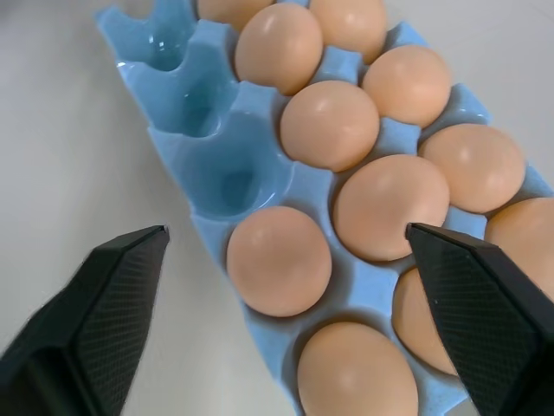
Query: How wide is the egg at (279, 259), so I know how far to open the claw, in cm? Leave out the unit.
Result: 3.4
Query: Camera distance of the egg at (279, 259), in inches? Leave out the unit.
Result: 4.3
